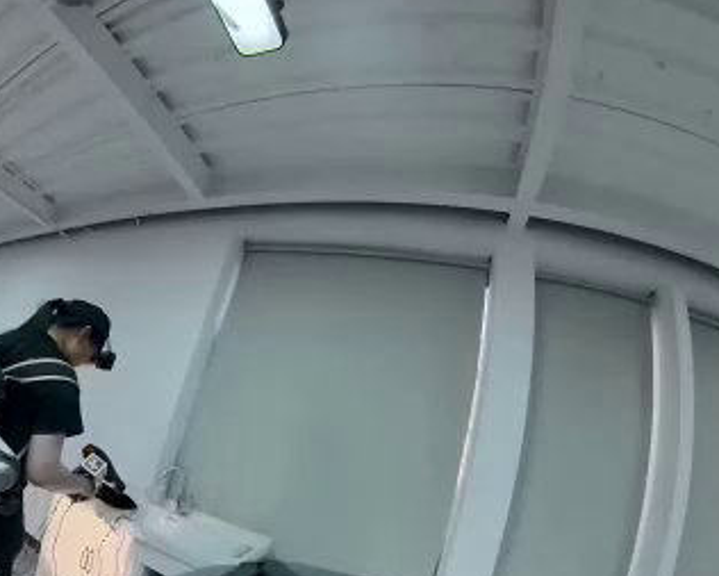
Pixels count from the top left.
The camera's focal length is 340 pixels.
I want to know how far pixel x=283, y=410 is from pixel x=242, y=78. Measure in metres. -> Roughly 1.71 metres.
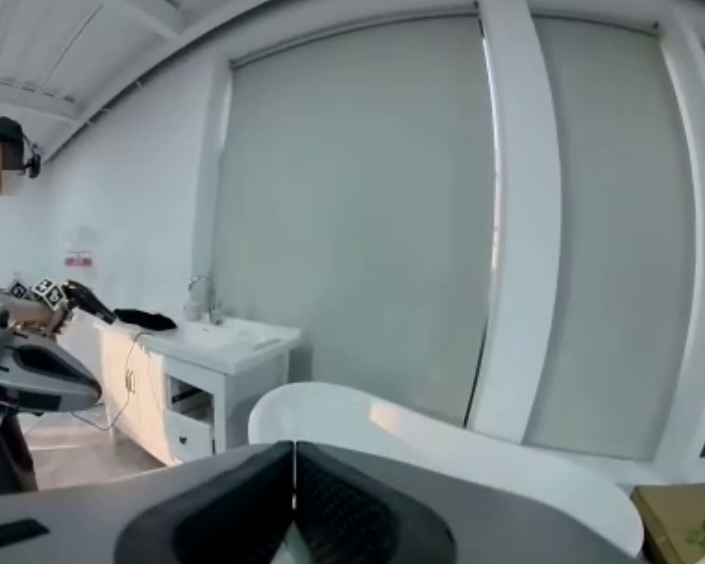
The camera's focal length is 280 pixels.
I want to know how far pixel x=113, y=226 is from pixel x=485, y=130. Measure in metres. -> Roughly 2.59 metres.
